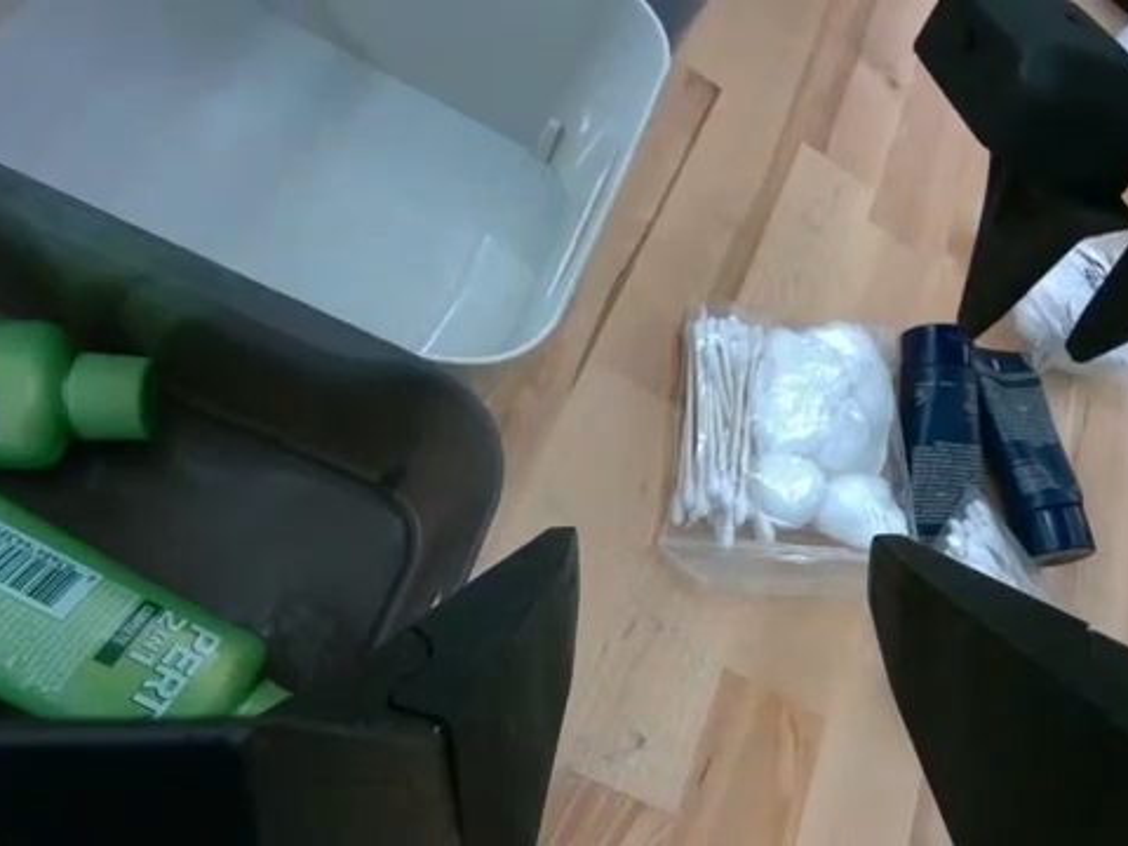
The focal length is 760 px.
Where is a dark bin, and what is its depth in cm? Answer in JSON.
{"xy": [299, 506], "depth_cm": 22.2}
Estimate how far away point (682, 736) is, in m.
0.246
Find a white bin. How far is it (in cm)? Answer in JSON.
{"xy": [372, 149], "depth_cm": 26.6}
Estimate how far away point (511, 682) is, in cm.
7.3
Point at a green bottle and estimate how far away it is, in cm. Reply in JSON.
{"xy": [1, 388], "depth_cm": 17.7}
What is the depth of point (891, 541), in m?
0.101
